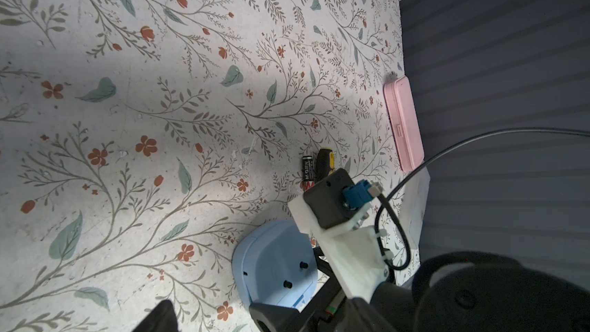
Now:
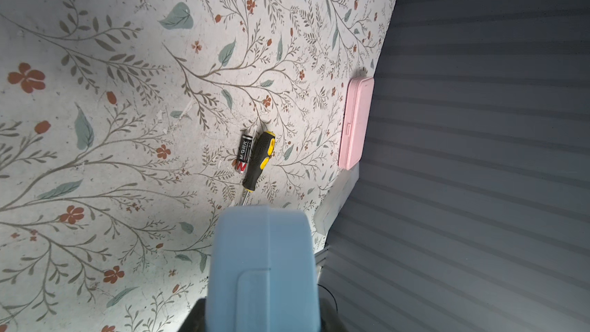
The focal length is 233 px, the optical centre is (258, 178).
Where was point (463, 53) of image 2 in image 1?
[493, 18]
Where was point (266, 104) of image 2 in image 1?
[314, 126]
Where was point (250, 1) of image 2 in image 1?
[279, 49]
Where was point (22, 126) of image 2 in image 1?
[146, 182]
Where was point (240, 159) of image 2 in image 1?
[306, 179]
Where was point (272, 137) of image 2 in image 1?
[330, 151]
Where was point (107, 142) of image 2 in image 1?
[201, 184]
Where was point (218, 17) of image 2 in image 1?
[259, 67]
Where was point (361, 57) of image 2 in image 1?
[386, 64]
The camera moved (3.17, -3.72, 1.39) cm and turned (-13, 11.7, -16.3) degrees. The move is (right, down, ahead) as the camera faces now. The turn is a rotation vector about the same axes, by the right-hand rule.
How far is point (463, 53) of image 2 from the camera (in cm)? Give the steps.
In image 1: (493, 18)
Lens distortion: small, but non-square pixels can throw off triangulation
Depth ≈ 53.4 cm
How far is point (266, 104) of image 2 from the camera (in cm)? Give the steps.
In image 1: (314, 126)
Lens distortion: small
Corrected for the turn = (314, 126) rotated by (13, -11.7, 16.3) degrees = (288, 82)
Shift in x = 288 − 266 = 22 px
Pixels from centre = 288 − 258 = 30 px
Depth = (focal length × move right − pixels from centre × move ahead) / shift = (233 × 3.17 − 30 × 1.39) / 22 = (738.61 − 41.7) / 22 = 696.91 / 22 = 31.7 cm
